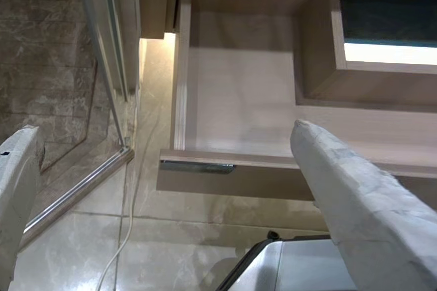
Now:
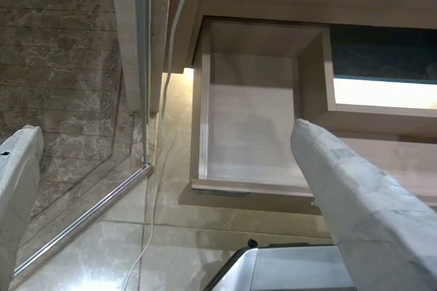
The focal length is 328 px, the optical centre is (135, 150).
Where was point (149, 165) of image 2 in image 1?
[127, 148]
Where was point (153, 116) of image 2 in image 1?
[132, 93]
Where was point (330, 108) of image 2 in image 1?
[339, 66]
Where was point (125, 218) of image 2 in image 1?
[101, 210]
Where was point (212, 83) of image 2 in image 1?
[194, 46]
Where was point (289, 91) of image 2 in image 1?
[289, 54]
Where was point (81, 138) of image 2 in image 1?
[51, 119]
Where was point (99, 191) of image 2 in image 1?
[70, 178]
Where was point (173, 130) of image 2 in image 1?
[157, 110]
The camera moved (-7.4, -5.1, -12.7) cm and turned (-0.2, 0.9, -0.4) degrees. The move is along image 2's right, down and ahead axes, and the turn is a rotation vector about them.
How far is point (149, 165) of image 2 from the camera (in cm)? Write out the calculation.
Match in image 1: (127, 148)
Lens distortion: small
Without the rotation = (127, 148) rotated by (0.2, -0.9, 0.4) degrees = (122, 147)
Shift in x = 122 - 149 = -27 px
Pixels from centre = 122 - 135 = -13 px
Depth = (focal length × move right - pixels from centre × move ahead) / shift = (328 × (-7.4) - (-13) × (-12.7)) / (-27) = (-2427.2 - 165.1) / (-27) = -2592.3 / (-27) = 96.0 cm
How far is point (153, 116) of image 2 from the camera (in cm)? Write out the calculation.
Match in image 1: (132, 93)
Lens distortion: small
Without the rotation = (132, 93) rotated by (0.2, -0.9, 0.4) degrees = (127, 92)
Shift in x = 127 - 153 = -26 px
Pixels from centre = 127 - 135 = -8 px
Depth = (focal length × move right - pixels from centre × move ahead) / shift = (328 × (-7.4) - (-8) × (-12.7)) / (-26) = (-2427.2 - 101.6) / (-26) = -2528.8 / (-26) = 97.3 cm
